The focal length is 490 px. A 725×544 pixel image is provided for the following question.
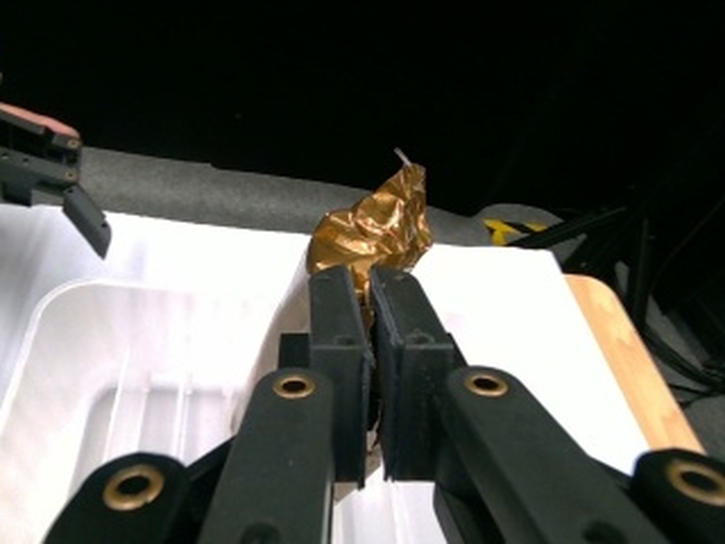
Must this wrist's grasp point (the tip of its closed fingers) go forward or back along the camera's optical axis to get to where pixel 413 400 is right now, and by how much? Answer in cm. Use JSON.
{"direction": "back", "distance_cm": 3.4}

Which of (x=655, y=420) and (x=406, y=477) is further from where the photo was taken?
(x=655, y=420)

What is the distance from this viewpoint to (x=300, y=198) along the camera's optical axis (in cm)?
147.2

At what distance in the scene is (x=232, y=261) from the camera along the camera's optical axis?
375 millimetres

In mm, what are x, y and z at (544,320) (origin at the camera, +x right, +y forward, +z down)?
(149, 422, 40)

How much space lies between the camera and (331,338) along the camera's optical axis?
0.08 m

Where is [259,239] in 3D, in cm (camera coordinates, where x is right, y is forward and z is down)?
(-8.5, 39.6, -2.7)

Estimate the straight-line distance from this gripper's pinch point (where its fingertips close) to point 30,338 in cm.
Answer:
16.9

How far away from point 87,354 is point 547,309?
35.1 cm

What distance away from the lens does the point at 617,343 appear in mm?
454

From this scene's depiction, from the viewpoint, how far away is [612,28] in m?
1.09

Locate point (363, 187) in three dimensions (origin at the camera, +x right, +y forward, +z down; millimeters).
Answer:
(0, 1467, -252)

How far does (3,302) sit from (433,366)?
1.092 ft

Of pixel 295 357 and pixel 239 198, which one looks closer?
pixel 295 357

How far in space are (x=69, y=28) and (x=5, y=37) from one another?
16.4 centimetres

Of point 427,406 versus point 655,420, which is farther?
point 655,420

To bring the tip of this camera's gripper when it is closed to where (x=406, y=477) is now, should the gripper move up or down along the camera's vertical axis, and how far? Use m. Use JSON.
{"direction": "down", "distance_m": 0.027}

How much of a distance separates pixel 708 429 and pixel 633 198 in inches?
24.02

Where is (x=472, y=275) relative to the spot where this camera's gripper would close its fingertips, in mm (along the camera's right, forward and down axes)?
(95, 322, -4)

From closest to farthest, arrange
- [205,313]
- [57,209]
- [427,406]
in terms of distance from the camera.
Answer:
[427,406] < [205,313] < [57,209]

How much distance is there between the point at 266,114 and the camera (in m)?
1.26

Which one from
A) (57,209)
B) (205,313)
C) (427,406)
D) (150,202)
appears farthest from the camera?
(150,202)

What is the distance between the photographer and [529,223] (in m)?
1.54

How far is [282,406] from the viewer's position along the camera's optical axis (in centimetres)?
6.4

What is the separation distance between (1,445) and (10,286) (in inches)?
7.04

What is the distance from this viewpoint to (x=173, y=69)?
3.807 ft

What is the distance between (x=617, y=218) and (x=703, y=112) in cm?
30.0
